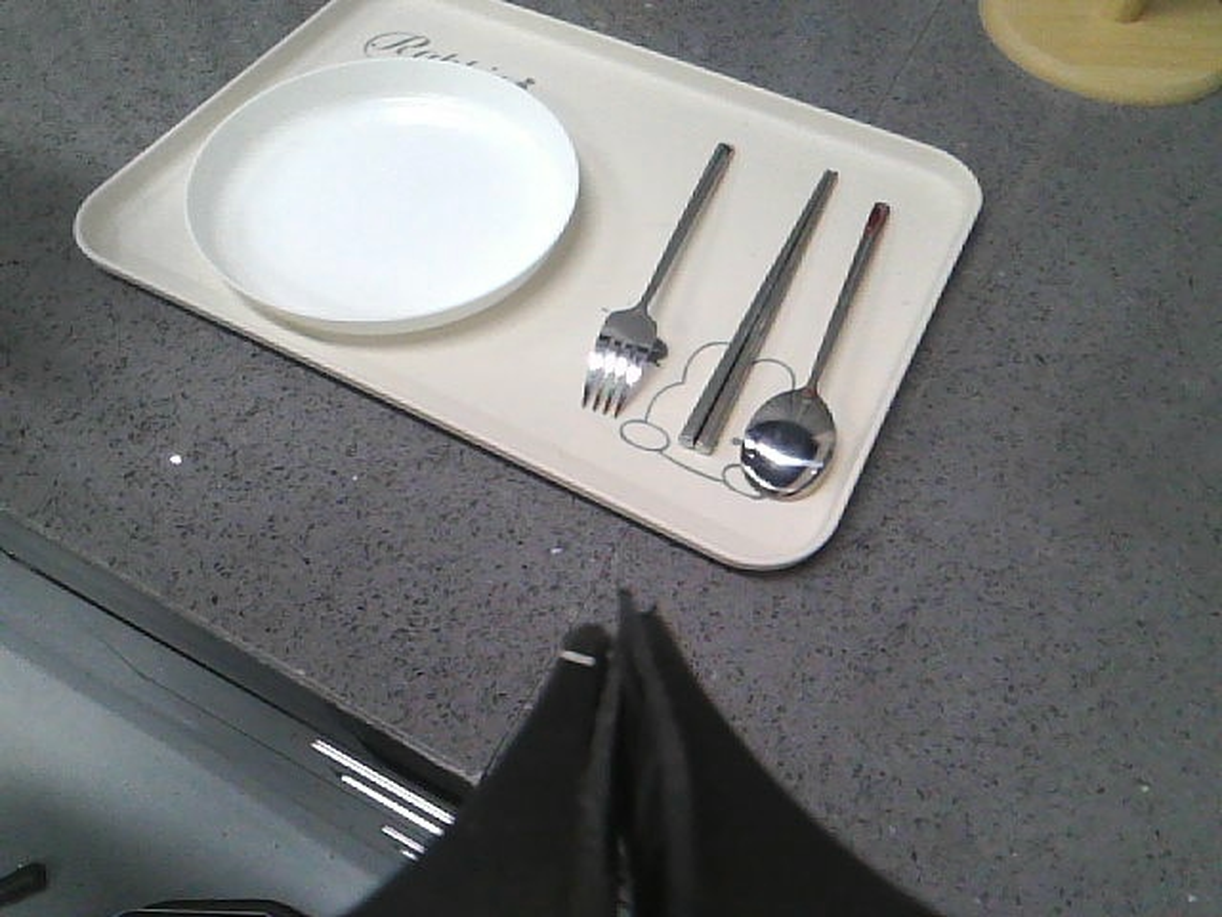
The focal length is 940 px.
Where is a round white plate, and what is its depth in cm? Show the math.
Location: (375, 195)
Edge pixels: (188, 196), (575, 196)
Span in pixels = 575 - 188 = 387 px
True span ≈ 18.1 cm
Distance = focal length · true span / span in pixels = 940 · 18.1 / 387 = 44.0 cm
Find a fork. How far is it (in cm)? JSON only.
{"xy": [625, 344], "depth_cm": 41.3}
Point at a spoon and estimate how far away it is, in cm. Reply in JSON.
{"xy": [791, 430], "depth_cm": 38.4}
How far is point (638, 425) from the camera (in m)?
0.398
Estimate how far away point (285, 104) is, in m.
0.486
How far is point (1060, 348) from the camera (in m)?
0.426
